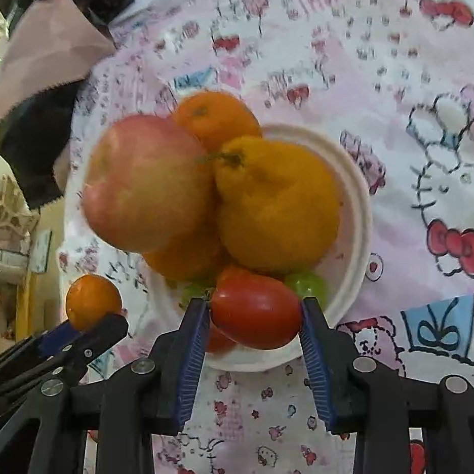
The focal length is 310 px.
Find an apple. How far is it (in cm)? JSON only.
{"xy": [147, 183], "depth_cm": 14.2}
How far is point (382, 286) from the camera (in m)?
0.188
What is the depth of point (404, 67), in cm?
21.5
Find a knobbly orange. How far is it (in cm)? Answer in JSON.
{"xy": [279, 203], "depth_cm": 16.7}
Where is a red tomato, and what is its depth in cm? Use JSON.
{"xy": [256, 310], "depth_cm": 11.4}
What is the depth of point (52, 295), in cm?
137.3
